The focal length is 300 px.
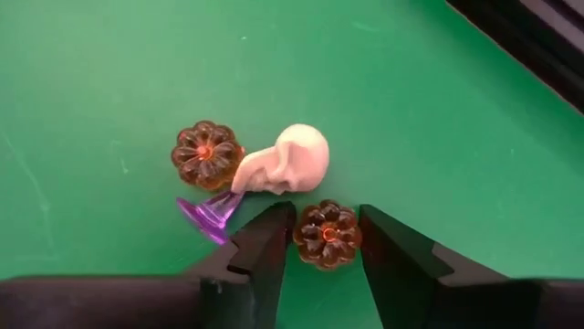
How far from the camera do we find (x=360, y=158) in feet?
0.360

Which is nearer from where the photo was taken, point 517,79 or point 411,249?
point 411,249

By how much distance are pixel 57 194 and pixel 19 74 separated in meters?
0.045

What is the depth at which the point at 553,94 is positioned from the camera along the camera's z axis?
117 mm

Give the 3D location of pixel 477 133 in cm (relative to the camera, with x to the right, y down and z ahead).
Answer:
(7.0, -1.2, 11.3)

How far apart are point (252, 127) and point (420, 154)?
63 millimetres

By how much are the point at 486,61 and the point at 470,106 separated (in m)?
0.020

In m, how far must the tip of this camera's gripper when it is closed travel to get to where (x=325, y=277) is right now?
0.023

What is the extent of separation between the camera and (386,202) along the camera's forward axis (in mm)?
109

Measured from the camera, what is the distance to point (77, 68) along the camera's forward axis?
0.105 meters

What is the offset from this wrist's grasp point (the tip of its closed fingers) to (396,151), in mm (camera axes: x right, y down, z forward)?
(27, -24, 2)

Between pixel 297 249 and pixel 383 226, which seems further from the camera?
pixel 297 249

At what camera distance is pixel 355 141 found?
110 mm

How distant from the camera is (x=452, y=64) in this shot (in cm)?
11.5

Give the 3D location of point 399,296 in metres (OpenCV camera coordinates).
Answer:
(0.025, 0.032, 0.072)

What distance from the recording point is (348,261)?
96mm

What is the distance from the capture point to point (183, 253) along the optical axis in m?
0.103

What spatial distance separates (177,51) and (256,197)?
0.200ft

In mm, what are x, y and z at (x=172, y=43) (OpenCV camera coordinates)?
(-46, -45, 108)

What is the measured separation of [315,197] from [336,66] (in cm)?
5.0

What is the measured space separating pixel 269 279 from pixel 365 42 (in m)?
0.092

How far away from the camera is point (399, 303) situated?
72 millimetres

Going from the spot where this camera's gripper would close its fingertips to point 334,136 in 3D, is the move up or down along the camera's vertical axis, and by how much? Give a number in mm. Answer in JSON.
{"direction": "up", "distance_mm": 29}

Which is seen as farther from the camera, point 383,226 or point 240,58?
point 240,58

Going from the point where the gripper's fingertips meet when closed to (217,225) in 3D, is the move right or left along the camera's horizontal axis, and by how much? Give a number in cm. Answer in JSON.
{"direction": "left", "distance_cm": 3.8}
